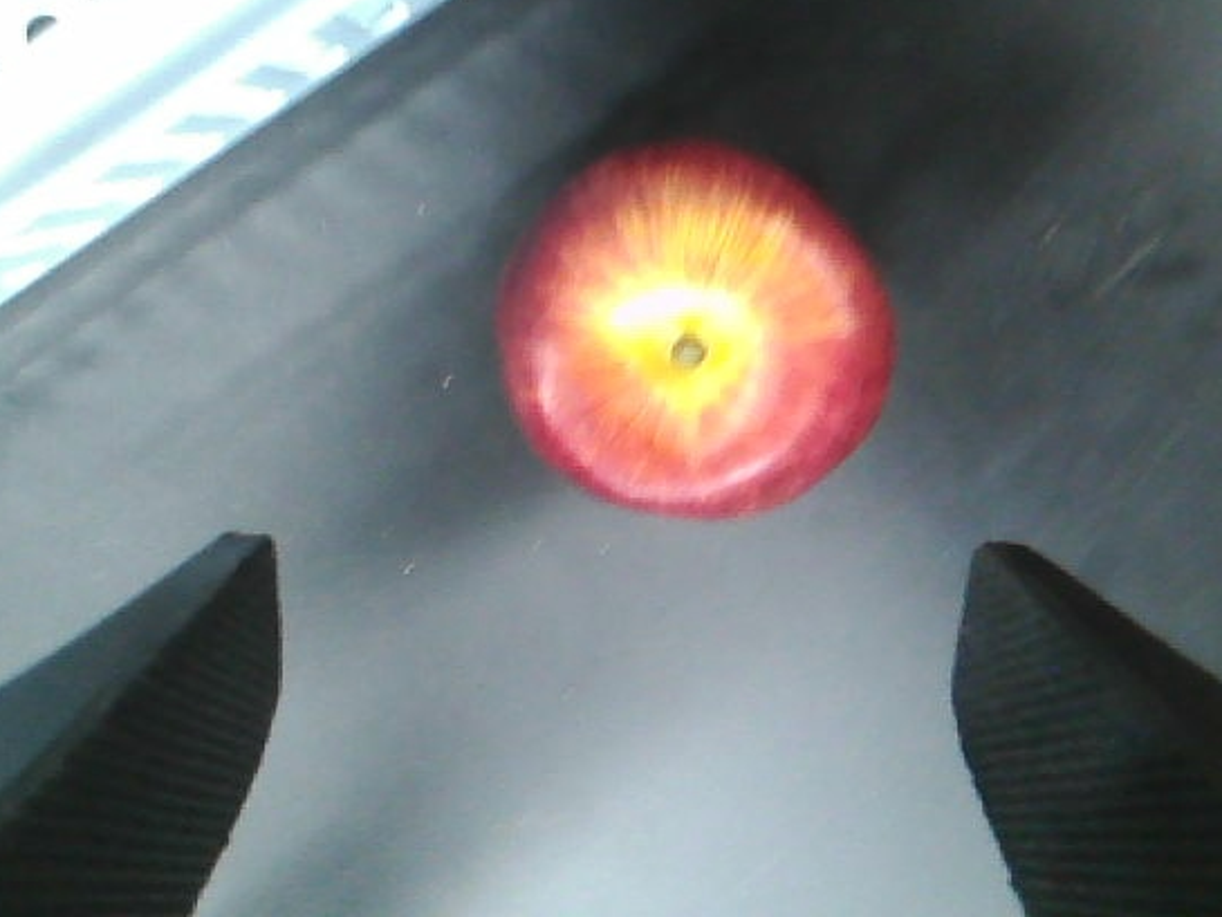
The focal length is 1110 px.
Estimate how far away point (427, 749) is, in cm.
28.2
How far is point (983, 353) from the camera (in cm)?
27.8
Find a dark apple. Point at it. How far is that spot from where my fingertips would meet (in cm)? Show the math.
Where the fingertips would meet: pixel (635, 619), depth ≈ 12.0 cm
Dark apple: pixel (698, 321), depth ≈ 20.7 cm
Forward = object depth - fingertip depth = 20.7 - 12.0 = 8.7 cm
Right of the fingertips ≈ 1.2 cm
Down from the fingertips ≈ -3.4 cm
Total distance = √(forward² + right² + down²) = √(8.7² + 1.2² + (-3.4)²) = 9.4 cm
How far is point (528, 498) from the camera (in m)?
0.277
